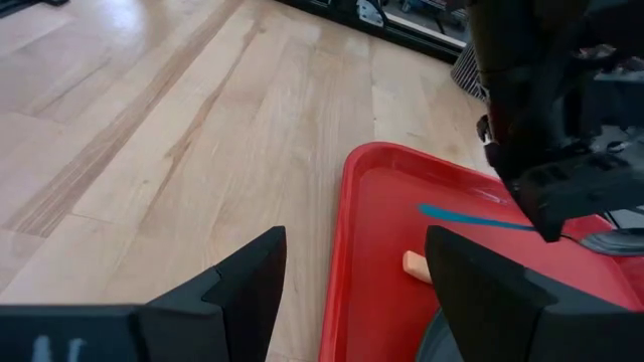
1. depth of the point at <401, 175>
34.4 centimeters.
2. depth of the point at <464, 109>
50.6 centimeters.
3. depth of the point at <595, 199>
17.3 centimeters.
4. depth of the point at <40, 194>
21.5 centimeters.
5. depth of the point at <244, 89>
36.1 centimeters.
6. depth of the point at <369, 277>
24.9 centimeters.
